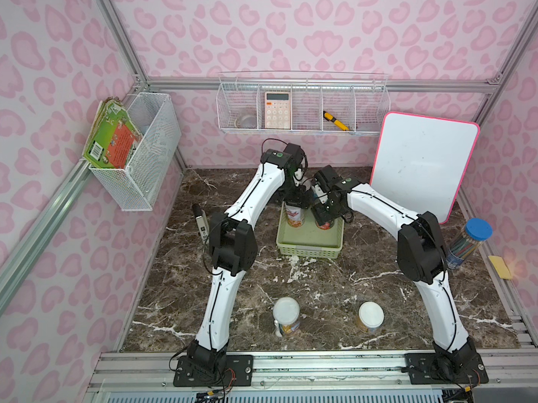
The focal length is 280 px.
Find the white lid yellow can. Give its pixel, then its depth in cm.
(286, 310), 71.7 cm
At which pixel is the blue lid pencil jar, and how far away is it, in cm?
(478, 230), 79.6 cm
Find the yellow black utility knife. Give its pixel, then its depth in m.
(328, 117), 1.007 m
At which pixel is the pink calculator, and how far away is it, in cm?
(277, 103), 96.5 cm
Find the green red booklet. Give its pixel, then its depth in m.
(113, 136), 0.744 m
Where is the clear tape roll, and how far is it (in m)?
(250, 122), 0.992 m
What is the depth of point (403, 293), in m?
0.881
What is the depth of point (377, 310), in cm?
78.0
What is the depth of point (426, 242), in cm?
61.8
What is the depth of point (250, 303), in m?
0.868
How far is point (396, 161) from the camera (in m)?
0.940
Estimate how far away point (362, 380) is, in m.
0.737
